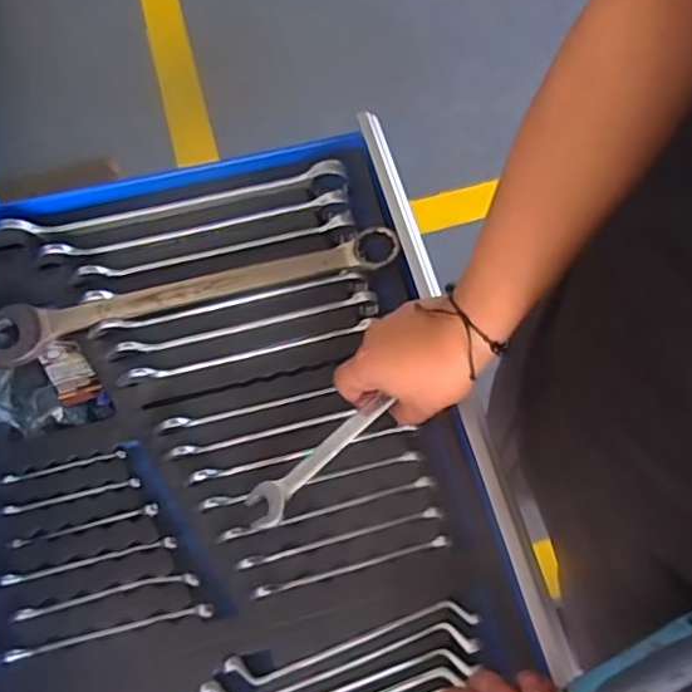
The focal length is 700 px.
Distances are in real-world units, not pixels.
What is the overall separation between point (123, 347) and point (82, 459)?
10.0 centimetres

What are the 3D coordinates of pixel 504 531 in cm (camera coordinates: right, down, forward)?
(12.3, 14.4, 53.2)

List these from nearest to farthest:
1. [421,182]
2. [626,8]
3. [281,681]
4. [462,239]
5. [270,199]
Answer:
[626,8]
[281,681]
[270,199]
[462,239]
[421,182]

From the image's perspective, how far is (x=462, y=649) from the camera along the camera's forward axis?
19.18 inches

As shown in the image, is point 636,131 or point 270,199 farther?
point 270,199

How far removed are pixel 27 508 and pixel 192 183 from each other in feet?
1.095

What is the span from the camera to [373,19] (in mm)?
2275

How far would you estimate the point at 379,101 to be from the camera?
2.183 metres

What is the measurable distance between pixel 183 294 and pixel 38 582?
0.844ft

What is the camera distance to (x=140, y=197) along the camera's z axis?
0.693 m

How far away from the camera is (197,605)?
513 mm

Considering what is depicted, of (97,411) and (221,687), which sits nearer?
(221,687)

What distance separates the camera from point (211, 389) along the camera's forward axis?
59.9 centimetres

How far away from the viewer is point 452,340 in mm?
474

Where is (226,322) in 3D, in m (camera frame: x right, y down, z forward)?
(-0.105, -0.021, 0.626)

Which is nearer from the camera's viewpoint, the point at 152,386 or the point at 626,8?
the point at 626,8

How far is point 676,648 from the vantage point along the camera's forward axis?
14.29 inches

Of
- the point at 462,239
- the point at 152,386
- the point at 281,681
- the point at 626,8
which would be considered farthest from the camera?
the point at 462,239

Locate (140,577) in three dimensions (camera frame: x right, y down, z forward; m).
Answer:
(-0.153, 0.173, 0.526)

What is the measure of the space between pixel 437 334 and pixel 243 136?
6.243 ft

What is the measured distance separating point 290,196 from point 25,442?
32.8 centimetres

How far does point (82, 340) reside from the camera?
0.629 meters

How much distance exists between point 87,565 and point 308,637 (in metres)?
0.176
